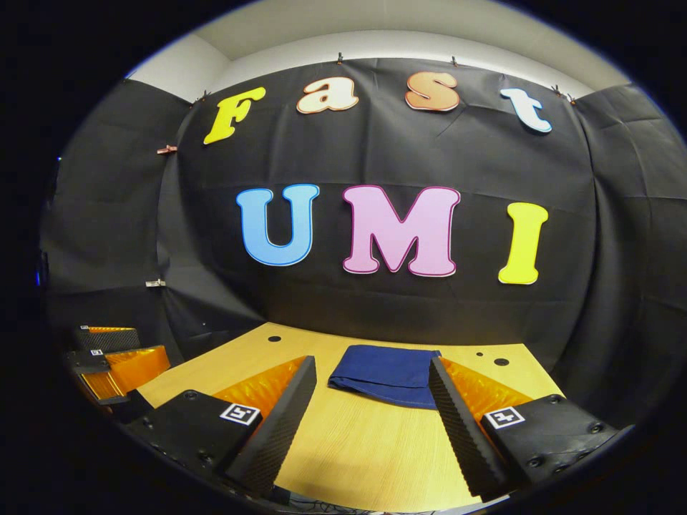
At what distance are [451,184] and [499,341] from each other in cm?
65.7

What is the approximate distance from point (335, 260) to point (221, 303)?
58.6cm

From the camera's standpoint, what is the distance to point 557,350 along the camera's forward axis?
568 millimetres

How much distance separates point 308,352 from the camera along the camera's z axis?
28.09 inches

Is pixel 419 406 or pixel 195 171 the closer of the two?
pixel 419 406

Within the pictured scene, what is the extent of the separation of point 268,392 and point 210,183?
0.909 m

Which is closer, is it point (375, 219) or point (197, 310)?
point (375, 219)

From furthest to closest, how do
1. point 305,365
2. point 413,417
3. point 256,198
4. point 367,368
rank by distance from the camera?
1. point 256,198
2. point 367,368
3. point 413,417
4. point 305,365

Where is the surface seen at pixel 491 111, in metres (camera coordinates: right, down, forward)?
(0.461, -0.564, 0.492)

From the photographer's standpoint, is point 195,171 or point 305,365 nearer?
point 305,365

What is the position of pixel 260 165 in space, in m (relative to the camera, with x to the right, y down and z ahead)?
(-0.324, -0.390, 0.767)

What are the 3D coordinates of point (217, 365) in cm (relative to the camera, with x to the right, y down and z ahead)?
(-42.4, 38.6, 59.2)

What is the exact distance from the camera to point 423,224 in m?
0.627

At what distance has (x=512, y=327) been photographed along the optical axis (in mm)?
626

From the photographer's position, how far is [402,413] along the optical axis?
1.311ft

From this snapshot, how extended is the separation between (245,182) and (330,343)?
74.4 cm

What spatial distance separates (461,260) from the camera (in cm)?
62.7

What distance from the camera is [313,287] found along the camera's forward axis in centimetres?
79.5

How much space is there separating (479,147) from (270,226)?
0.759m

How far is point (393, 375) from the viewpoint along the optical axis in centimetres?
55.7

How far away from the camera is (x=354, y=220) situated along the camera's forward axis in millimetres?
684

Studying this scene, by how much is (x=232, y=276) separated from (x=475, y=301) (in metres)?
0.916

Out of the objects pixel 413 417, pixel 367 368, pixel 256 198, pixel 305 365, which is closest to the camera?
pixel 305 365
